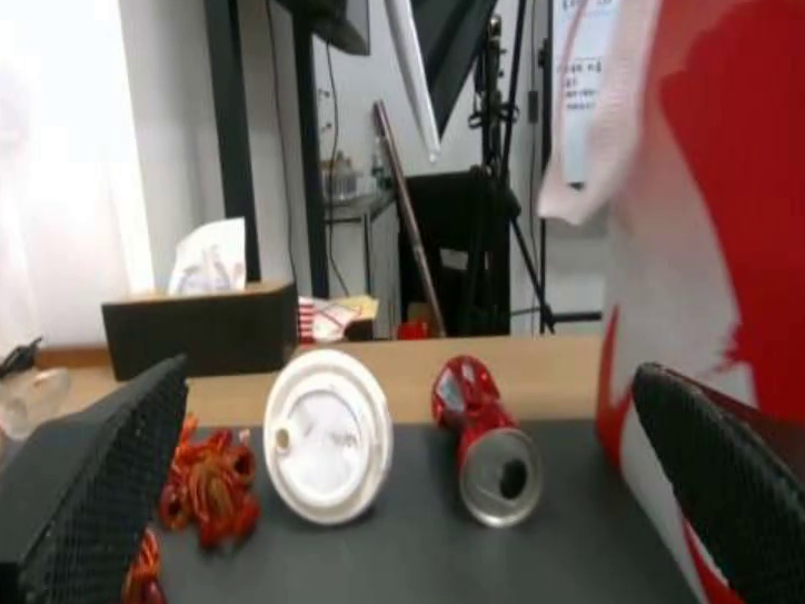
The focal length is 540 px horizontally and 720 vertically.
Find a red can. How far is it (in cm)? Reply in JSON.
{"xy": [500, 481], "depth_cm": 35.5}
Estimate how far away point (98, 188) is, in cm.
71.3
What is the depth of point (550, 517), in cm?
35.7
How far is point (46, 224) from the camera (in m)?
0.741
